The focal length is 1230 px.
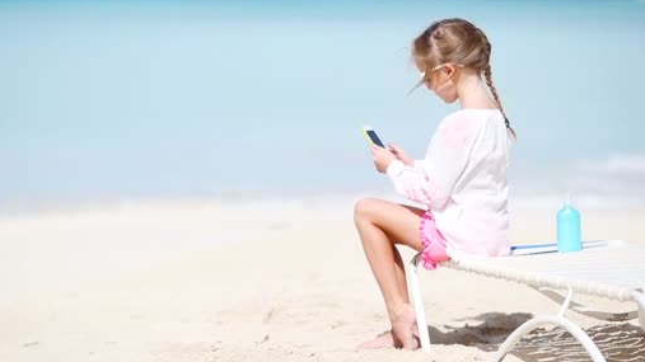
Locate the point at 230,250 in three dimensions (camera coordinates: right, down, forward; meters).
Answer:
(-0.57, 0.44, 7.64)

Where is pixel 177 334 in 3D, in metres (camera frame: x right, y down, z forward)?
(-0.68, 0.72, 5.70)

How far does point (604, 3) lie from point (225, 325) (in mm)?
53055

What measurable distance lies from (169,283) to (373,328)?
1598mm

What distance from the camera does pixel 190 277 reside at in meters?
7.02

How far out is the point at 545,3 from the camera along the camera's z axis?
5722 centimetres

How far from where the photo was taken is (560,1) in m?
59.4

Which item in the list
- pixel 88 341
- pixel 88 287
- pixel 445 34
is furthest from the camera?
pixel 88 287

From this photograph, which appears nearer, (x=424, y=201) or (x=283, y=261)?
(x=424, y=201)

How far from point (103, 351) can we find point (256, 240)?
2542mm

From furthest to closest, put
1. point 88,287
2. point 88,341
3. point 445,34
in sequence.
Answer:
point 88,287 > point 88,341 > point 445,34

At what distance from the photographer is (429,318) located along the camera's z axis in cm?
588

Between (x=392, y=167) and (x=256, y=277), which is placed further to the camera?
(x=256, y=277)

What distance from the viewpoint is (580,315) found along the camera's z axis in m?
5.75

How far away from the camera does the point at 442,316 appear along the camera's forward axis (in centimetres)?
590

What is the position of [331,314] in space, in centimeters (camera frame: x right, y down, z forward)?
(4, 65, 598)

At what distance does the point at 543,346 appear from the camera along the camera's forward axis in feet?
16.7

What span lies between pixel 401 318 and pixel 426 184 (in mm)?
583

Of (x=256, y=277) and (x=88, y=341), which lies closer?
(x=88, y=341)

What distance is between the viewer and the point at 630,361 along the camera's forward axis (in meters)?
4.82

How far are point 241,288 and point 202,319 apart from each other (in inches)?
26.8

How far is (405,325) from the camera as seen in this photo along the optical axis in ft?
16.1

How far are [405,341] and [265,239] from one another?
10.1 feet
